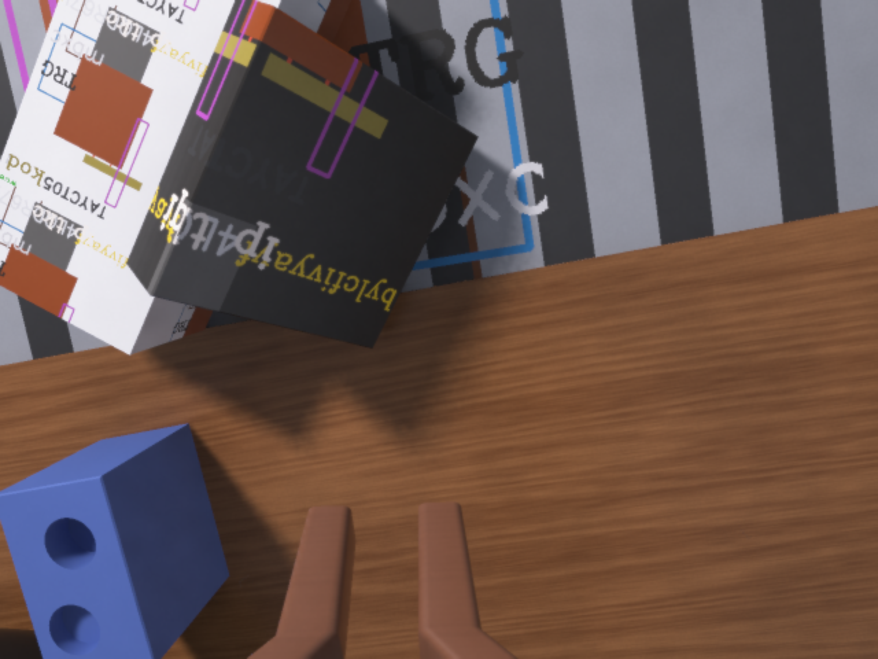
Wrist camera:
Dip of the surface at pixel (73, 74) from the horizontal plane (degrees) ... 0
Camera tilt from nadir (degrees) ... 11
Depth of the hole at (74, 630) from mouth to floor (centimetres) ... 0.6
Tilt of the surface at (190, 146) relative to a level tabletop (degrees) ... 41
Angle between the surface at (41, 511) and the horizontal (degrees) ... 0
